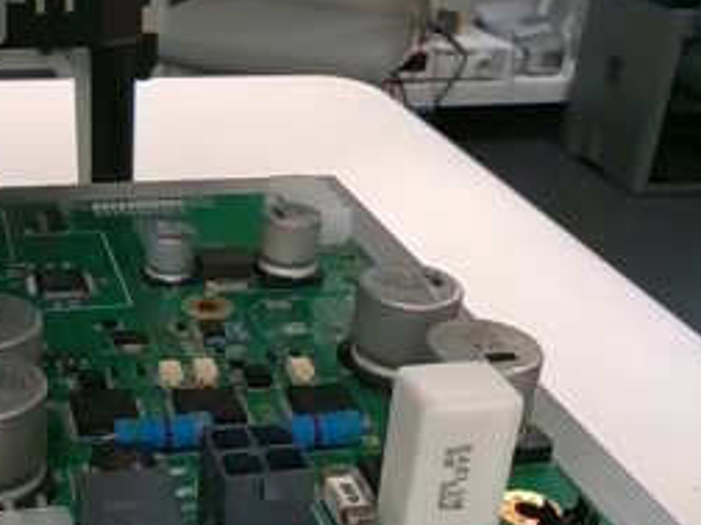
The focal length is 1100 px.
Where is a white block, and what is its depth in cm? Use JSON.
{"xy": [452, 445], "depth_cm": 13.7}
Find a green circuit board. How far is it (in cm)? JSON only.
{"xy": [121, 329], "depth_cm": 20.3}
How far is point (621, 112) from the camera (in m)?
2.665
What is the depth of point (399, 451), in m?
0.142
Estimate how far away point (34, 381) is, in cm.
15.8
